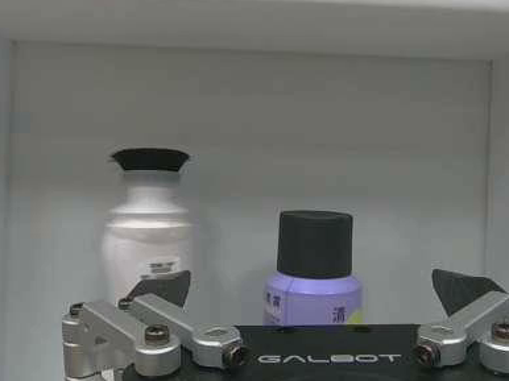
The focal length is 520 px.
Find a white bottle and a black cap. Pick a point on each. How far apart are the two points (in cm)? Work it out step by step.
White bottle: pixel (147, 245), depth ~ 21.7 cm
Black cap: pixel (314, 239), depth ~ 21.9 cm
Offset in the image plane ~ 7.1 cm
Depth offset = 21.9 - 21.7 = 0.2 cm
Straight-line distance = sqrt(offset in the image plane**2 + depth offset**2) = sqrt(7.1**2 + 0.2**2) = 7.1 cm
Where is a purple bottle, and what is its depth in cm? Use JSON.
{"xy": [314, 289], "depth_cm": 21.5}
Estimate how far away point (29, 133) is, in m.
0.277
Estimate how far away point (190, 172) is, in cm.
28.1
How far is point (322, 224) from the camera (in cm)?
22.0
